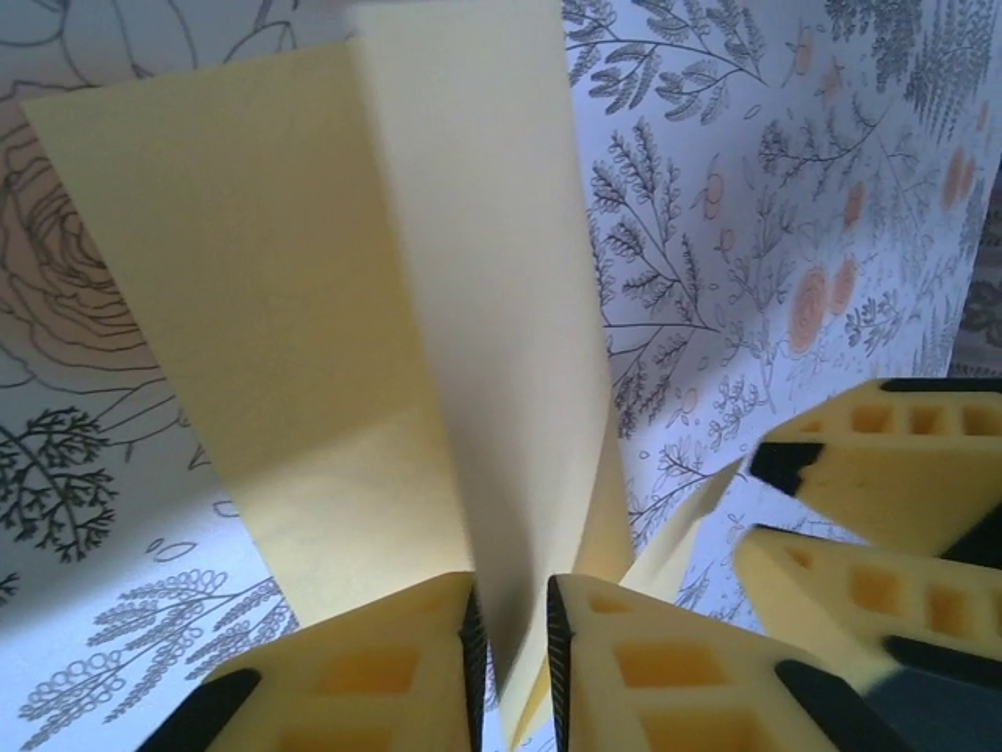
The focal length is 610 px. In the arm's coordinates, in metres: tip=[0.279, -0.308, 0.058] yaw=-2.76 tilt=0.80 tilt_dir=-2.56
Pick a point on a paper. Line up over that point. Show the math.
Paper: at (266, 285)
Going straight down, the gripper lands at: (365, 505)
Offset right in the picture ≈ -0.015 m
Offset up in the picture ≈ 0.047 m
Picture right, in the arm's axes = (cos(yaw), sin(yaw)) = (cos(-2.76), sin(-2.76)) = (-0.928, -0.372)
Picture up, in the arm's axes = (-sin(yaw), cos(yaw)) = (0.372, -0.928)
Move = offset right · picture right + offset up · picture up = -0.015 · (-0.928, -0.372) + 0.047 · (0.372, -0.928) = (0.031, -0.038) m
New position = tip + move = (0.279, -0.308) + (0.031, -0.038) = (0.310, -0.346) m
Distance to move = √(0.031² + (-0.038)²) = 0.049 m
Lined up already (within 0.02 m)? 0.049 ≥ 0.02, so no
